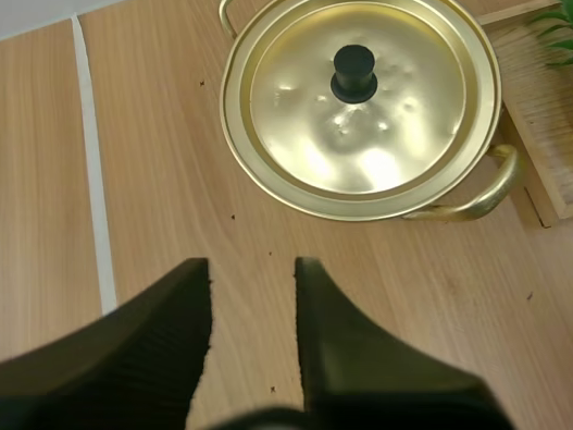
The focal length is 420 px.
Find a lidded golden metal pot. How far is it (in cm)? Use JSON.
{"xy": [233, 118], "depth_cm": 26.9}
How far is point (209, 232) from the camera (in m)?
0.323
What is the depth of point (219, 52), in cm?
37.3
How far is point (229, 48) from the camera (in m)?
0.374
